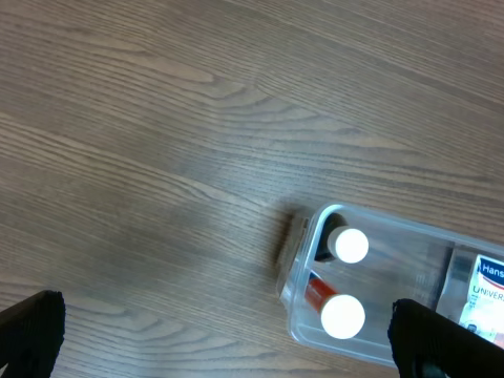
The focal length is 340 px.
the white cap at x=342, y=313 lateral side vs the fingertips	right
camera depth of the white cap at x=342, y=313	26 centimetres
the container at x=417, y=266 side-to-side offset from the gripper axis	24 centimetres to the right
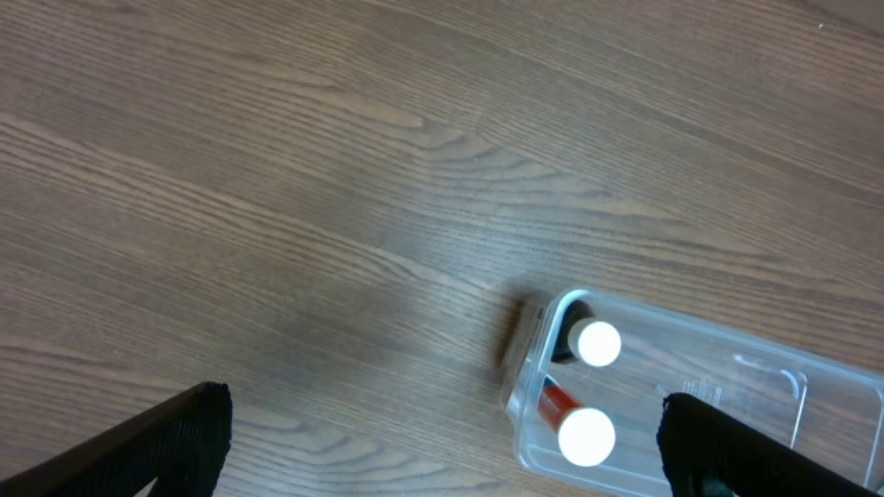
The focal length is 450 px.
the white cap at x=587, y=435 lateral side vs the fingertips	right
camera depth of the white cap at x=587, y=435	26 centimetres
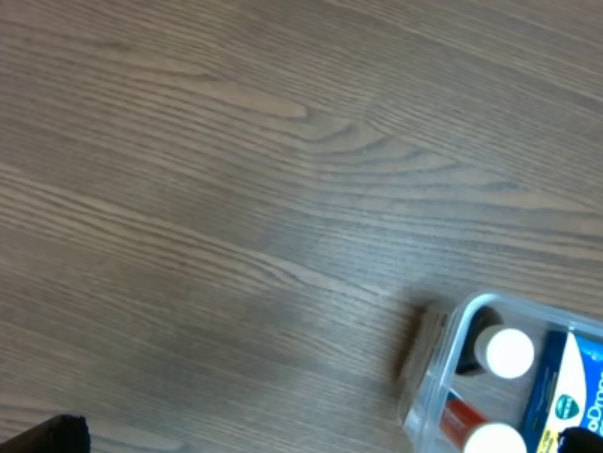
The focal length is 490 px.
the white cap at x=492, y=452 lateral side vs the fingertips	right
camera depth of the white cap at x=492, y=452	26 centimetres
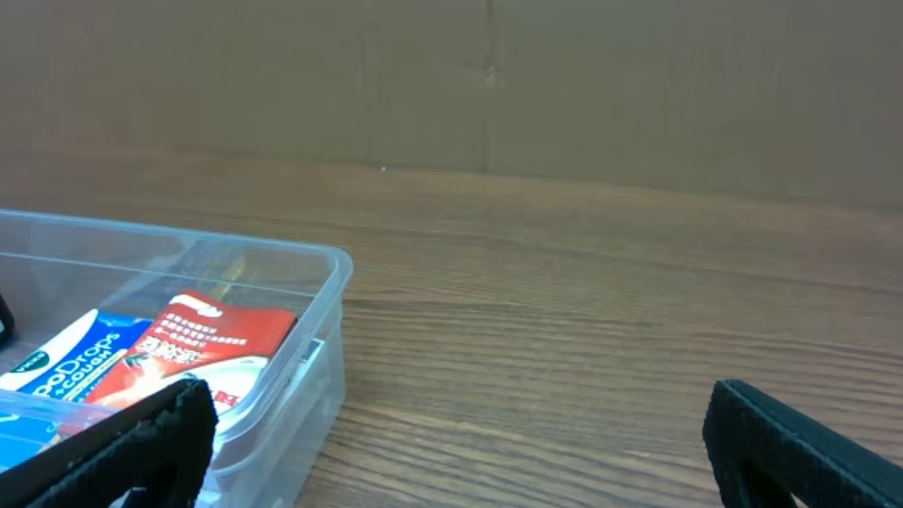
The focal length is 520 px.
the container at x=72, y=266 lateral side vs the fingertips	left
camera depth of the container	35 centimetres
